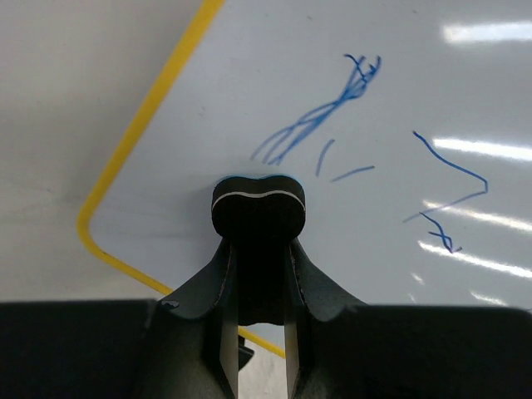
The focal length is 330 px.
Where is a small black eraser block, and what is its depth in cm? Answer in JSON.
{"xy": [263, 209], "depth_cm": 12.8}
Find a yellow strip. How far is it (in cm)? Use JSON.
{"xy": [126, 145], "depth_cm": 13.9}
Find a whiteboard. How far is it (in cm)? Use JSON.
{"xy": [391, 104], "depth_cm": 12.4}
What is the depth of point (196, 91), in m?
0.124
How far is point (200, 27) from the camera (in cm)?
11.4
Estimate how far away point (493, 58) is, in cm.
11.6
